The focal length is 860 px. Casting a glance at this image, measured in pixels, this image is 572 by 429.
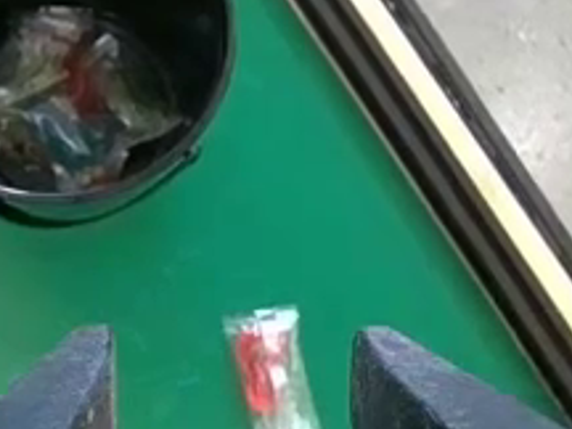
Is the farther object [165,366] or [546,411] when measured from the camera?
[546,411]

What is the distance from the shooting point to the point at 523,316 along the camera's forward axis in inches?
18.21

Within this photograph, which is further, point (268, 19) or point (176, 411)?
point (268, 19)

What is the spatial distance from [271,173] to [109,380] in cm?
37.5

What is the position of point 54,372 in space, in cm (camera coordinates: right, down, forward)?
(-2.4, 1.6, 8.8)

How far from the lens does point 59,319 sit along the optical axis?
1.412 ft

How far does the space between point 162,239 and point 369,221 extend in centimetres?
11.0

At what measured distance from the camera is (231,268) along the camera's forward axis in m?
0.452

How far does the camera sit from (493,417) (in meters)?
0.082

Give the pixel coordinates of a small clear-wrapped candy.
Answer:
(276, 419)

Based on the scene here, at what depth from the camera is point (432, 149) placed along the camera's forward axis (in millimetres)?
475

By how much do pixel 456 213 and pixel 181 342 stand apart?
15.9 cm

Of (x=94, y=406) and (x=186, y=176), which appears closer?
(x=94, y=406)

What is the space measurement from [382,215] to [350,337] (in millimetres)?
67

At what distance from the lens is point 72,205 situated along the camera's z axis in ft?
1.095

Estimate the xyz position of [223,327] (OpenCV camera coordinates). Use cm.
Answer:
(-3.3, 5.8, 44.5)

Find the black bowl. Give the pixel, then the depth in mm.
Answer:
(51,38), 431 mm

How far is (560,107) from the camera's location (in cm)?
141.3

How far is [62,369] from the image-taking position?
0.291ft
